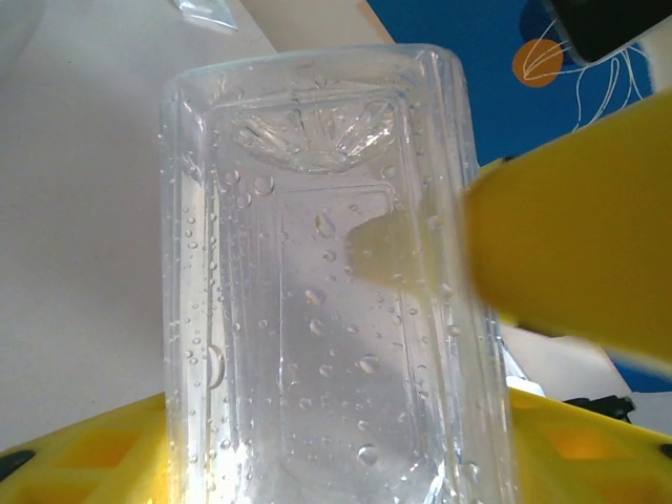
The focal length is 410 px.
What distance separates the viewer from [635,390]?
62.1 cm

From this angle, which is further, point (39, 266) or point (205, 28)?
point (205, 28)

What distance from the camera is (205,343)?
0.230 feet

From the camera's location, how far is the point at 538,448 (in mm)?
63

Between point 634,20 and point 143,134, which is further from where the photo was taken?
point 143,134

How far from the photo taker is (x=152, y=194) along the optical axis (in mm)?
274

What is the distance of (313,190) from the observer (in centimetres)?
7.6

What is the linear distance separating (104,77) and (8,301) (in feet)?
0.619

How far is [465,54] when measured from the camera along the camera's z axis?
22.41 inches

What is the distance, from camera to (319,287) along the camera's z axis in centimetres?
7.3

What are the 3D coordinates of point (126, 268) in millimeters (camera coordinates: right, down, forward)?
(-119, 10, 234)

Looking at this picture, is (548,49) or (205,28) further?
(548,49)

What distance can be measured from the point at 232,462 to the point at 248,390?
12 mm

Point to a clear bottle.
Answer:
(326, 315)

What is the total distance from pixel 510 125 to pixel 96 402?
584mm

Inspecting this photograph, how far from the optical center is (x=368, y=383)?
0.223ft

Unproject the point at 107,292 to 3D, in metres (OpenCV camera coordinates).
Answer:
(-0.122, 0.022, 0.218)
